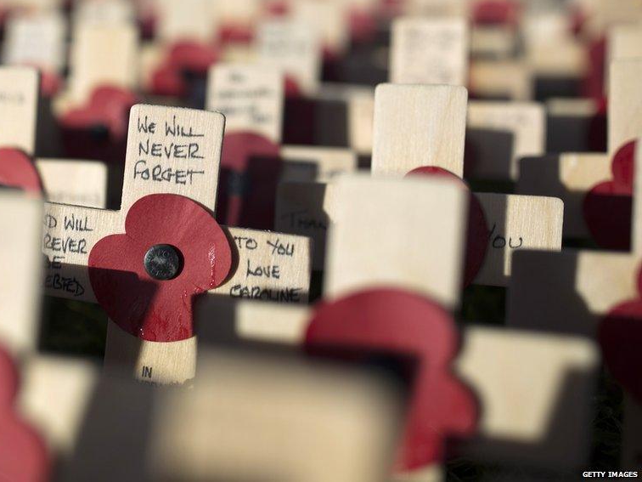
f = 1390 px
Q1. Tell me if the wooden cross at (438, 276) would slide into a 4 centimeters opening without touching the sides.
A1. nope

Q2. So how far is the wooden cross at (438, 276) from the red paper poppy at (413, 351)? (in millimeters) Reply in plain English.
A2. A string stretched from the wooden cross at (438, 276) to the red paper poppy at (413, 351) would measure 14 millimeters.

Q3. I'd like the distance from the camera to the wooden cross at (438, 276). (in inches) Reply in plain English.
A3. The wooden cross at (438, 276) is at a depth of 9.7 inches.

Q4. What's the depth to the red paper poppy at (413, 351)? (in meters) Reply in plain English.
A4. Relative to the camera, the red paper poppy at (413, 351) sits at a depth of 0.245 meters.

